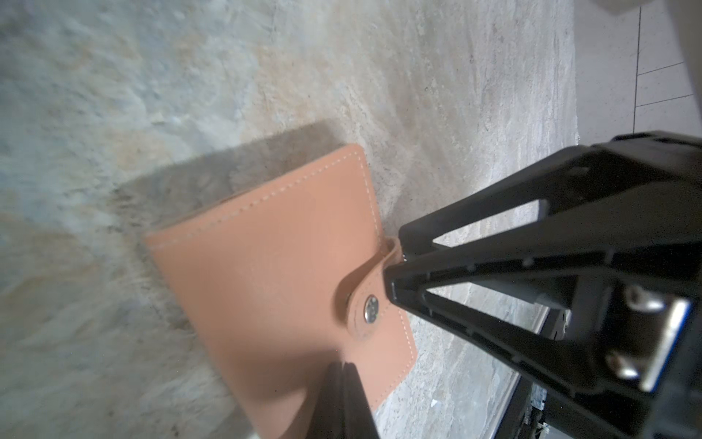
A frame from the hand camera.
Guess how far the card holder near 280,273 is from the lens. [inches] about 3.3in
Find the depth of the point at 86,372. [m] about 0.061m
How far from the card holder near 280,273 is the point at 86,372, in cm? about 5.3cm
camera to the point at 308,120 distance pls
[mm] about 92mm
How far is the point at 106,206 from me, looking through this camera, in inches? about 2.4in
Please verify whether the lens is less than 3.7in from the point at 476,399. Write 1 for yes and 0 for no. 0
